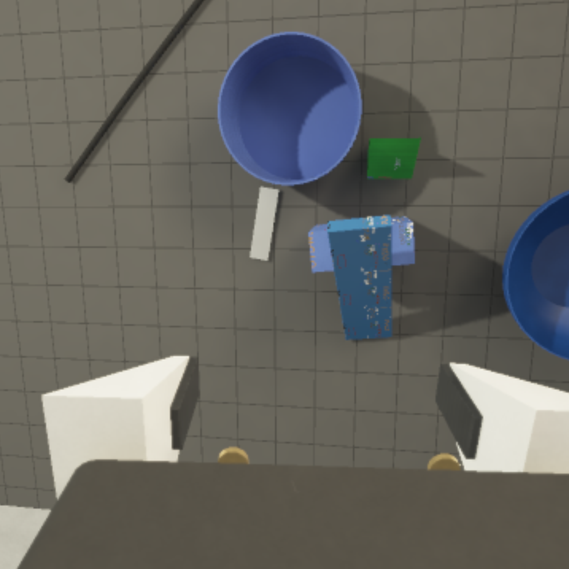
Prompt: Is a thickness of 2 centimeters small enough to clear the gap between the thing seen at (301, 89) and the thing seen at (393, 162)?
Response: No.

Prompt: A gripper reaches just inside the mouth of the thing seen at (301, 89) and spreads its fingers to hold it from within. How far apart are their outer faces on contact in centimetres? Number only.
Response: 11

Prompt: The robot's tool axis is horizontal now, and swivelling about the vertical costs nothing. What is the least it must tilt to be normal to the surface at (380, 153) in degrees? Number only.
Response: 28

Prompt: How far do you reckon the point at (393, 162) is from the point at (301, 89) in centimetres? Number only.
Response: 11

